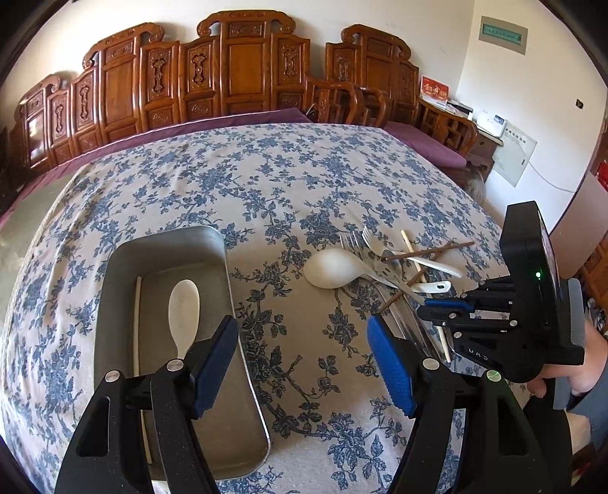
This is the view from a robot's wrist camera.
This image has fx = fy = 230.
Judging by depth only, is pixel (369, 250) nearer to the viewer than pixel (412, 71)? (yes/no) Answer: Yes.
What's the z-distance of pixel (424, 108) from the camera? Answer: 119.9 centimeters.
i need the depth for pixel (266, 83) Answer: 98.1 centimeters.
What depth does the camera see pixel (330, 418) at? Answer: 15.8 centimeters.
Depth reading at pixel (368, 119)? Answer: 85.9 centimeters.
